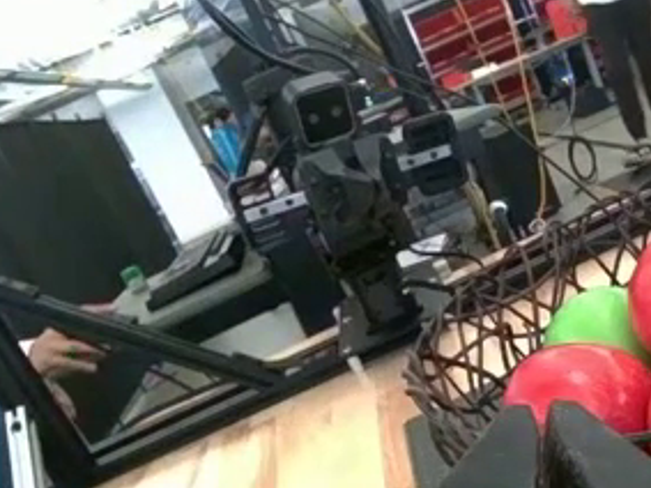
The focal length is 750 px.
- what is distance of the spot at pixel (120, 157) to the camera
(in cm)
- approximately 532.8 cm
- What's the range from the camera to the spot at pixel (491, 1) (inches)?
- approximately 199.5 in
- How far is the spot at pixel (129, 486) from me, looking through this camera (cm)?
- approximately 76.4 cm
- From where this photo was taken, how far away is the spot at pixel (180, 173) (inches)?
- approximately 216.1 in
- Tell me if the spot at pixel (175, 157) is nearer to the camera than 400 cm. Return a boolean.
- false
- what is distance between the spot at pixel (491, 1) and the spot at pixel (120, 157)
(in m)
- approximately 2.677 m
